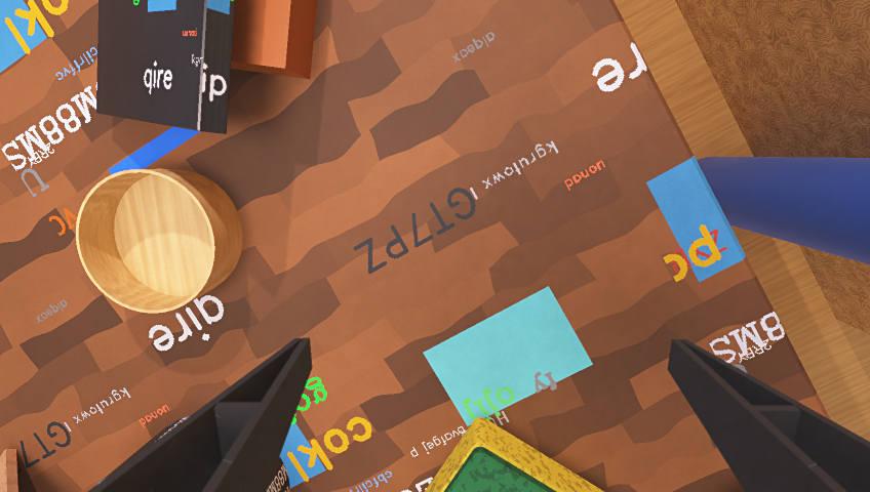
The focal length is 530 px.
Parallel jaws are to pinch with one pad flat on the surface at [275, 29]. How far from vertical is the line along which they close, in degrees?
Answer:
0
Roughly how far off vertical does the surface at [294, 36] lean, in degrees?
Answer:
0
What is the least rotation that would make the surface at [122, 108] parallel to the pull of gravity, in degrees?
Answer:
57
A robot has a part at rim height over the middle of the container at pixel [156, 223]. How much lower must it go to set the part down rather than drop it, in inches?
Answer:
0.7
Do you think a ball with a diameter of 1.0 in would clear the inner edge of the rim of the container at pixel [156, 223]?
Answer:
yes
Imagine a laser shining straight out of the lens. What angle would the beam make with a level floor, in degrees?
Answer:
79
